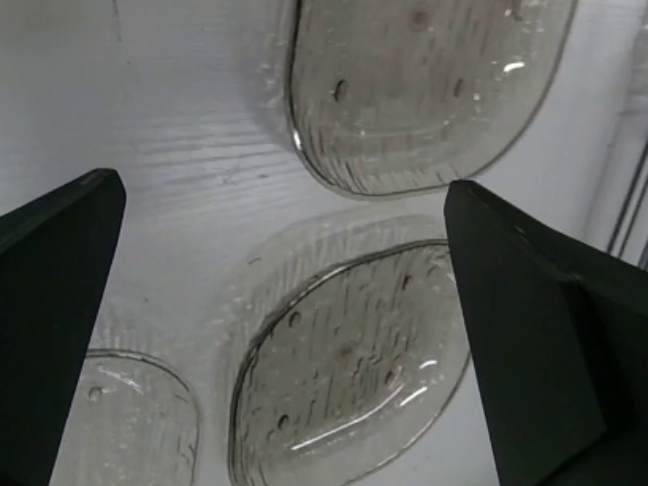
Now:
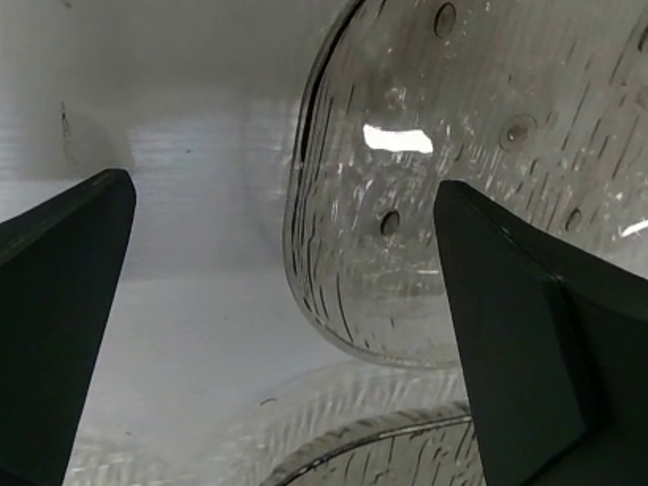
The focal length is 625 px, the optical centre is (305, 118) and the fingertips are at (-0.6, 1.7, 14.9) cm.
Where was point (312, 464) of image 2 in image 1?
[288, 320]
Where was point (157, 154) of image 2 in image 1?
[181, 32]
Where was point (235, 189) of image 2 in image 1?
[235, 60]
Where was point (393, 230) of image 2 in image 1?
[343, 96]
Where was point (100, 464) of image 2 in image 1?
[123, 333]
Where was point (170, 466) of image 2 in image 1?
[178, 332]
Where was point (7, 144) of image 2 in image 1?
[72, 20]
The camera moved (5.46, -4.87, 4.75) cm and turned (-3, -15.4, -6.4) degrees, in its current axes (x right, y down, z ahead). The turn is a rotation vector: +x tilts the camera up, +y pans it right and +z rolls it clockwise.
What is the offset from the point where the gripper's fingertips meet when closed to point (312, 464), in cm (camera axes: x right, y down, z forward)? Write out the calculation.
Same point in image 1: (288, 320)
Lens distortion: small
With the camera's turn undone = (288, 320) rotated by (3, 15.4, 6.4) degrees = (436, 295)
Shift in y = 295 − 464 = -169 px
Pixels from centre = 295 − 118 = 177 px
Depth = (focal length × move down − pixels from centre × move ahead) / shift = (625 × (-4.87) − 177 × 4.75) / (-169) = (-3043.75 − 840.75) / (-169) = -3884.5 / (-169) = 23.0 cm
Right of the camera ≈ 0.3 cm
Down from the camera ≈ 12.9 cm
From the fingertips = (right, down, depth) − fingertips = (0.3, 12.9, 23.0) − (-0.6, 1.7, 14.9) = (0.9, 11.2, 8.1) cm
Would closing now pinch that exact spot? no
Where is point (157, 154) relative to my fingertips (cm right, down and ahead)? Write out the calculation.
Same point in image 1: (181, 32)
Lens distortion: small
With the camera's turn undone = (181, 32) rotated by (3, 15.4, 6.4) degrees = (362, -4)
Shift in x = 362 − 157 = 205 px
Pixels from centre = 362 − 305 = 57 px
Depth = (focal length × move right − pixels from centre × move ahead) / shift = (625 × 5.46 − 57 × 4.75) / 205 = (3412.5 − 270.75) / 205 = 3141.75 / 205 = 15.3 cm
Right of the camera = (x − centre x) × depth / focal length = (157 − 305) × 15.3 / 625 = -3.6 cm
Down from the camera = (y − centre y) × depth / focal length = (154 − 118) × 15.3 / 625 = 0.9 cm
From the fingertips = (right, down, depth) − fingertips = (-3.6, 0.9, 15.3) − (-0.6, 1.7, 14.9) = (-3.0, -0.8, 0.4) cm
Would closing now pinch that exact spot? maybe
